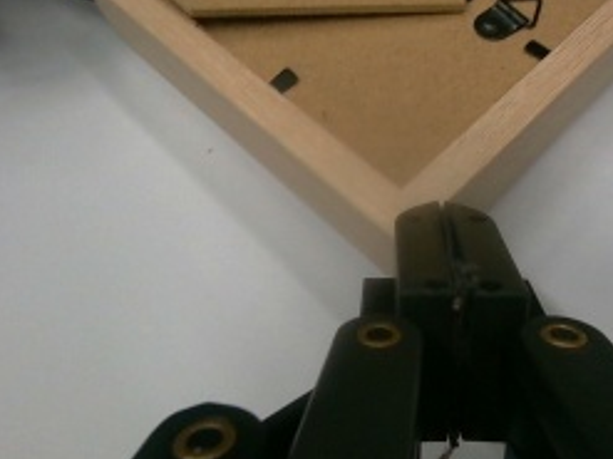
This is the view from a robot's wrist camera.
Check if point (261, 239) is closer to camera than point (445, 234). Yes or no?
no
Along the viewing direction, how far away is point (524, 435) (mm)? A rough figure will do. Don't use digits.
sixty-seven millimetres
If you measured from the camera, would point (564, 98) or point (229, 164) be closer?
point (564, 98)
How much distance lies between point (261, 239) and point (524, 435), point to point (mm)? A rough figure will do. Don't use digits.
eighty-seven millimetres
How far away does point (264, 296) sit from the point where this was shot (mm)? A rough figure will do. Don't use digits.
one hundred thirty-four millimetres
